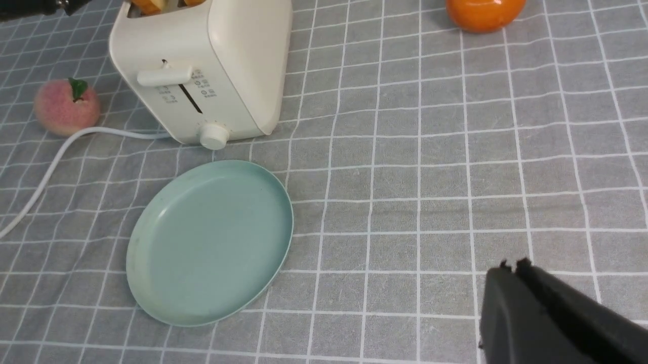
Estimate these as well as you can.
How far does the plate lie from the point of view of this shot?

The camera is 505 millimeters from the plate.

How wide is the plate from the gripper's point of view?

That'd be about 193 millimeters.

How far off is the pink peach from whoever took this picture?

That's 606 millimeters.

